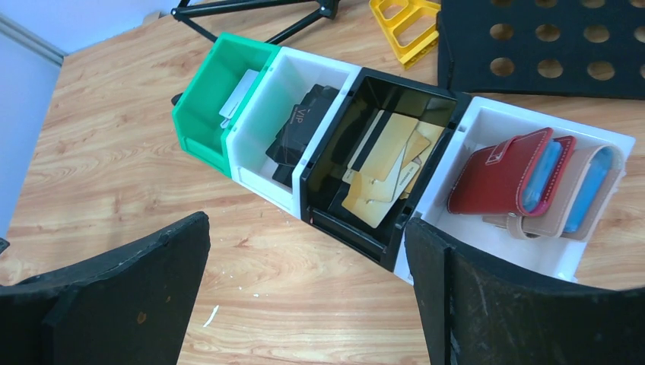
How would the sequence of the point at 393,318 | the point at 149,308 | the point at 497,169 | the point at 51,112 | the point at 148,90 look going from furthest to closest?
the point at 51,112, the point at 148,90, the point at 393,318, the point at 497,169, the point at 149,308

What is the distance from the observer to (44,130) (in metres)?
0.75

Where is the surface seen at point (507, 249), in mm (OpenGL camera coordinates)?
(183, -66, -315)

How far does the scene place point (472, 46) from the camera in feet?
1.08

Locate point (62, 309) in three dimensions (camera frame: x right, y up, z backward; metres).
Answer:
(-0.051, -0.026, -0.065)

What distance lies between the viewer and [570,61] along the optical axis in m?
0.31

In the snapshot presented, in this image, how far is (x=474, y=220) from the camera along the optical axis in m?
0.34

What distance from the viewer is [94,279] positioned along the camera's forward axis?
0.07 metres

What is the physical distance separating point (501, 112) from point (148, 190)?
523mm

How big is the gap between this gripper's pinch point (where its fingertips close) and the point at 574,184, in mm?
204

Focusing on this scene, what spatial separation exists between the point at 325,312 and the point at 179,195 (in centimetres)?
29.8

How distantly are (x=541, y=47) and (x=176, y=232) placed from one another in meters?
0.37

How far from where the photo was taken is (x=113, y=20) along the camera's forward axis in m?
0.74

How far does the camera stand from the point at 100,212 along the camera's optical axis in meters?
0.57

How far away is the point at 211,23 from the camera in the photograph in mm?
623

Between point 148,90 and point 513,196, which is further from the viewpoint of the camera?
point 148,90

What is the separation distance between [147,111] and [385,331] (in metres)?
0.56

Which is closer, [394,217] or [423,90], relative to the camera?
[423,90]

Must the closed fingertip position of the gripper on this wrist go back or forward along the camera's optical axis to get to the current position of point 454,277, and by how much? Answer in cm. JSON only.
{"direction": "back", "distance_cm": 5.7}

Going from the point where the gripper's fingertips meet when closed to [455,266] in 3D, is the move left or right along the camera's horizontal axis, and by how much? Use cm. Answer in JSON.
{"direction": "right", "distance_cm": 4.4}

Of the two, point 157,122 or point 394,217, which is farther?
point 157,122

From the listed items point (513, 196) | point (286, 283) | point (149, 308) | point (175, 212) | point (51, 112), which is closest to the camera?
point (149, 308)

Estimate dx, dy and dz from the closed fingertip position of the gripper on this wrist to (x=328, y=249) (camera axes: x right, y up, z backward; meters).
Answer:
(0.018, -0.063, -0.240)

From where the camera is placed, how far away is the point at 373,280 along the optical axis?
14.12 inches

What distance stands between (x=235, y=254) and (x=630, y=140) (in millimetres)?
418

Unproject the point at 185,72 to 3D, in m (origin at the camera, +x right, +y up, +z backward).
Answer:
(-0.249, 0.202, -0.607)

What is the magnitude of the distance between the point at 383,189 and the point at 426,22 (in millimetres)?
245
